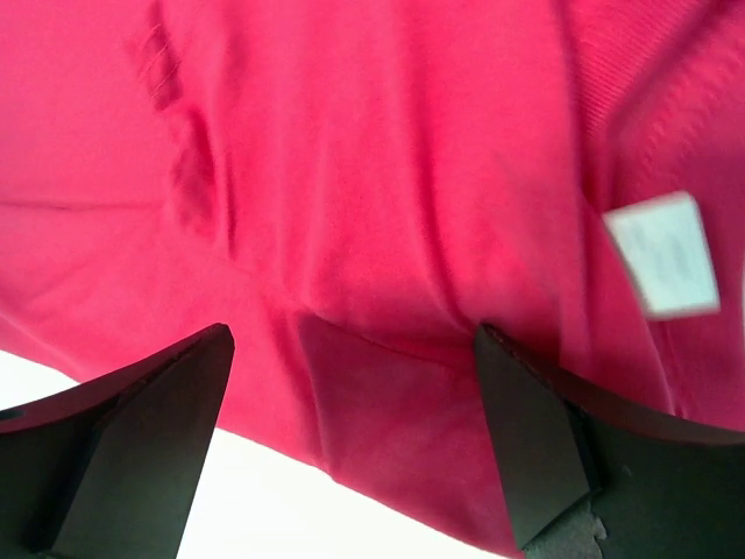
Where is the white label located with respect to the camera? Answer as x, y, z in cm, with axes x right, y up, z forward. (7.4, 0.8, 11.4)
